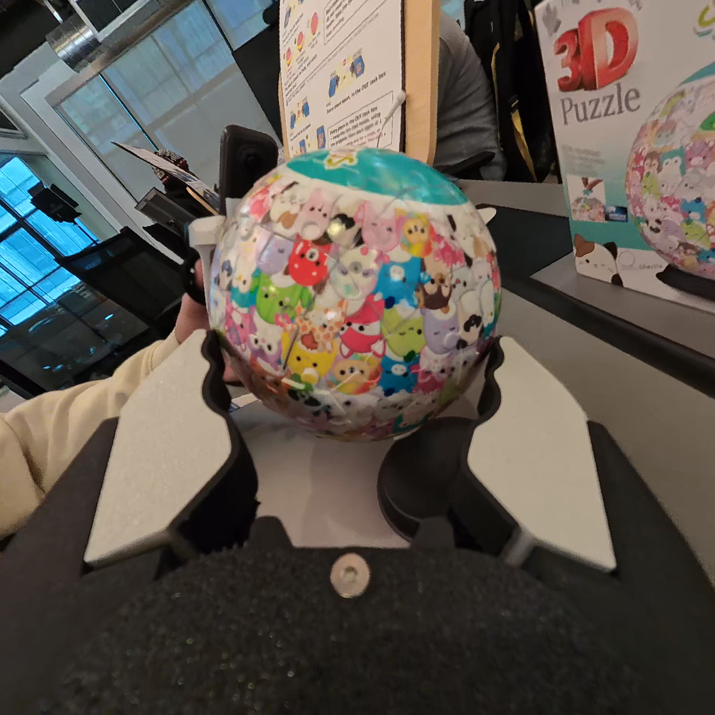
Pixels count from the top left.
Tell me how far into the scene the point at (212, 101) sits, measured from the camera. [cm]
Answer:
About 414.3 centimeters from the camera.
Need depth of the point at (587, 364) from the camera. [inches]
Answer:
Its depth is about 8.7 inches.
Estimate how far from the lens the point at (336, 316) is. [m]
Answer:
0.096 meters.
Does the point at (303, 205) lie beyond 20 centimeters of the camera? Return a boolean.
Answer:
False
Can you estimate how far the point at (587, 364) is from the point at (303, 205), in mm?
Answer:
I'd say 219 millimeters.
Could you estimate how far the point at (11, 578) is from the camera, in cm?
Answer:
5.1 centimeters or so.
